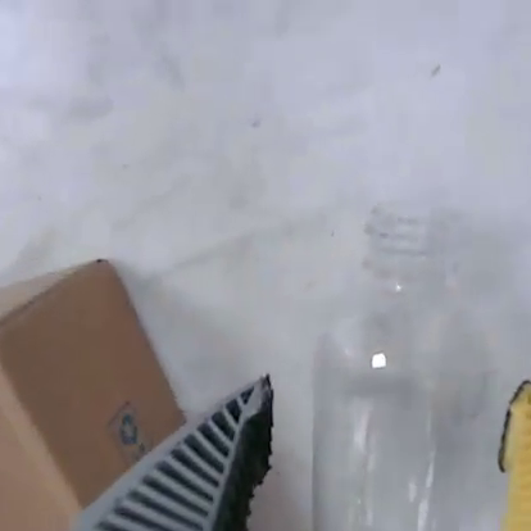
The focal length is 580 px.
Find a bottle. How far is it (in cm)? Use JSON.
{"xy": [385, 505], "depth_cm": 17.6}
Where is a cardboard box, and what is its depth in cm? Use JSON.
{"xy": [37, 390], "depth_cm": 12.2}
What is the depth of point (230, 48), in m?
0.14
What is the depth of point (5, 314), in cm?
12.3
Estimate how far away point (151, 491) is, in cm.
9.3
